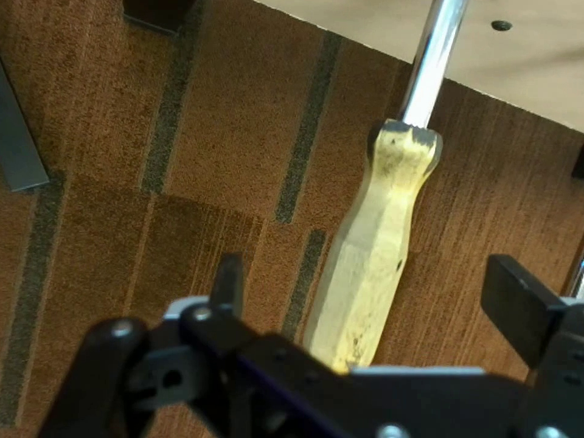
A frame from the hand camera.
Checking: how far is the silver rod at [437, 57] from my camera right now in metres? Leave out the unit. 0.211
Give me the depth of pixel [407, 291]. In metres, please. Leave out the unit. 1.307
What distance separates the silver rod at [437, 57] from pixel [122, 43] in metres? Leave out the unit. 0.859
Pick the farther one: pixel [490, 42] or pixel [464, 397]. pixel [490, 42]
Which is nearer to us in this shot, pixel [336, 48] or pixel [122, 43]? pixel [122, 43]
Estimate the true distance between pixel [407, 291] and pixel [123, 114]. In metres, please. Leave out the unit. 0.896
